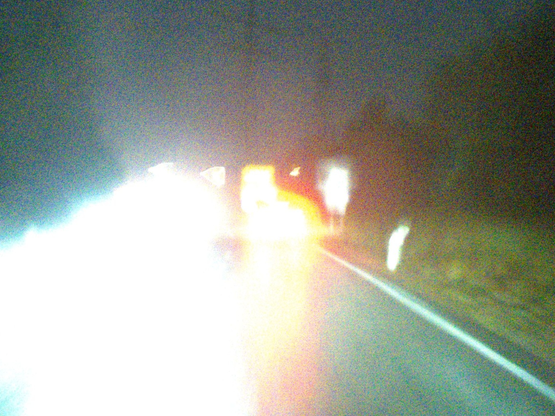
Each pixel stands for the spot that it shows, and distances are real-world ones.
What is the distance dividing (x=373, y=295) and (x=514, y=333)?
391 centimetres

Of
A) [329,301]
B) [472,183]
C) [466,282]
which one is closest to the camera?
[329,301]

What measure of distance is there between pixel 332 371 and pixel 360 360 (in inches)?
17.4

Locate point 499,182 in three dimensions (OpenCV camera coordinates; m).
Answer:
(7.56, -0.82, 21.39)

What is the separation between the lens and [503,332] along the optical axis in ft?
26.8

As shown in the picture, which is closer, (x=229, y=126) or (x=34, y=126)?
(x=34, y=126)

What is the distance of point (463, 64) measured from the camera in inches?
974

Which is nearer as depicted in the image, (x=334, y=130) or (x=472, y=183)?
(x=472, y=183)

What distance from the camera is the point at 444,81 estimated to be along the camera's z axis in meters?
24.7

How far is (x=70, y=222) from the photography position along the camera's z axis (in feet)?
114

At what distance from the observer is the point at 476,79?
2076cm

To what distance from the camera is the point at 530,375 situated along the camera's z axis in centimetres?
596

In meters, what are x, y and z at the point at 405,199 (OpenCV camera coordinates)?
(7.09, -0.45, 35.18)

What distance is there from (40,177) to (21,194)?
14.6 feet

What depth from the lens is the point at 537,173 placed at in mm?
18427

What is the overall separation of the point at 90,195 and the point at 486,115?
25609 millimetres

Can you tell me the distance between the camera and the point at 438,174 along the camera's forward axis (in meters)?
30.6

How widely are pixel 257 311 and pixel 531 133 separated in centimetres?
1084

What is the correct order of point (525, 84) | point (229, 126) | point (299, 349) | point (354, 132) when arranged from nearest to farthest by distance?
point (299, 349) → point (525, 84) → point (354, 132) → point (229, 126)

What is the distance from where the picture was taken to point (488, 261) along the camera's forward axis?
687 inches

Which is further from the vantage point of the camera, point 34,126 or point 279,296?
point 34,126

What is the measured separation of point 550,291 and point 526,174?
6873 millimetres

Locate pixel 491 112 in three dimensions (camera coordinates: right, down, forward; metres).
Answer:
(6.79, -2.89, 20.02)
